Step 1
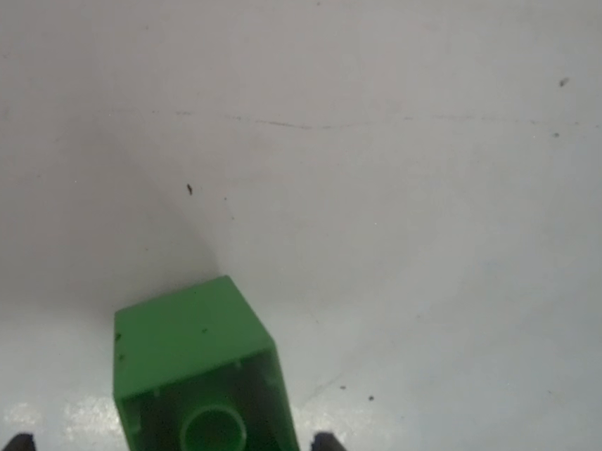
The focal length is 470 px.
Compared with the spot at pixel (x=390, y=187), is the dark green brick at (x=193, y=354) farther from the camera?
no

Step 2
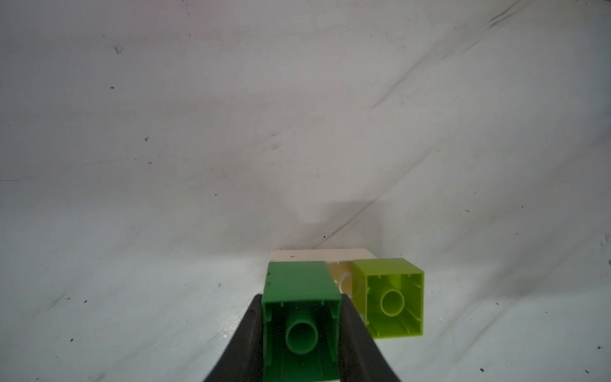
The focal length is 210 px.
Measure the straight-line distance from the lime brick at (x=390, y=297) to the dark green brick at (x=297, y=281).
roughly 5.2 cm

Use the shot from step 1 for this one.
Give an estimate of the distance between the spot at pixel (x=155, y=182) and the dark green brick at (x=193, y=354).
roughly 4.3 cm

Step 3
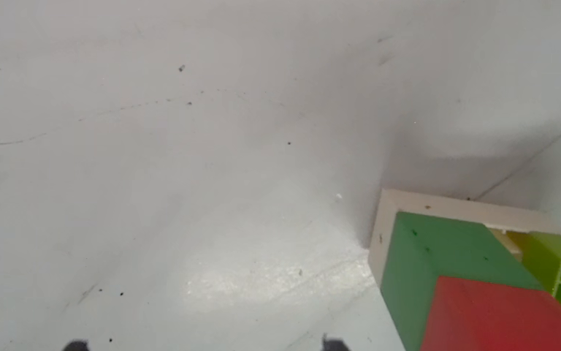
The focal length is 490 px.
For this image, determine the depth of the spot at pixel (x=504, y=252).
roughly 17.3 cm

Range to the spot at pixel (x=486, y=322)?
roughly 13.9 cm

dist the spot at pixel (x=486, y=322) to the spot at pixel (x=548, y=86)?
roughly 10.2 cm

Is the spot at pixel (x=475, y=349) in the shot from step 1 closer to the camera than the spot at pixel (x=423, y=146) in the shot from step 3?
yes

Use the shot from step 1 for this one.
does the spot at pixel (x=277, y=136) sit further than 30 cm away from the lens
no

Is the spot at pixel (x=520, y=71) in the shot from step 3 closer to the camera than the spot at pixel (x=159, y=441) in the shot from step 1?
no

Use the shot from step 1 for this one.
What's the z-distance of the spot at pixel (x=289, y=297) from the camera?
roughly 13.5 cm

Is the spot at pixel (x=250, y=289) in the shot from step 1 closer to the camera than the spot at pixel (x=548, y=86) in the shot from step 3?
yes

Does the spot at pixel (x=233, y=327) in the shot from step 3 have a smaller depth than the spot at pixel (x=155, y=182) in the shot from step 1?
no

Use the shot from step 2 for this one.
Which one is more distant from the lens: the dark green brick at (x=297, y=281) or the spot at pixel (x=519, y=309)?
the spot at pixel (x=519, y=309)

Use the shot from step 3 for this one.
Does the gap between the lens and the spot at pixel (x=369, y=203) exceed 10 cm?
yes

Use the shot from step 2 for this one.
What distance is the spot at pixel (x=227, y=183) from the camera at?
roughly 13.4 cm

